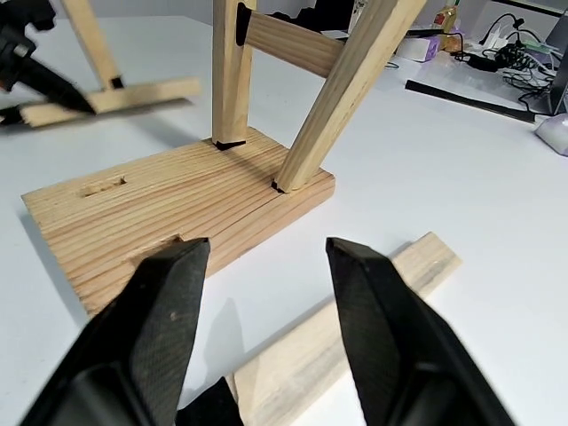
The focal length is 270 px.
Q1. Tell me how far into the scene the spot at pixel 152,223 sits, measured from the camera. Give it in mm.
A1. About 188 millimetres.

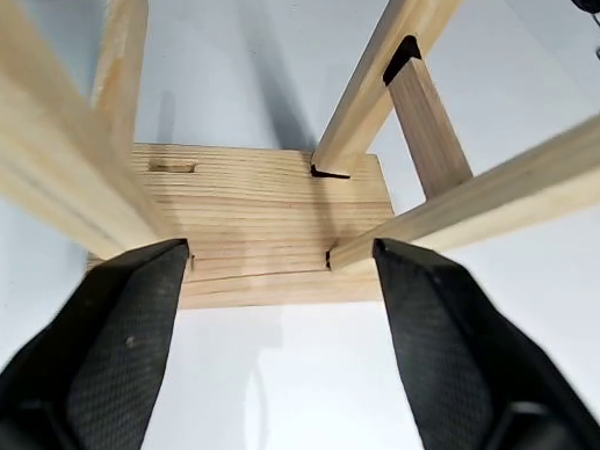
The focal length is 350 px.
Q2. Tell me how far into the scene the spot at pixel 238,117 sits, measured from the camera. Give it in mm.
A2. About 354 millimetres.

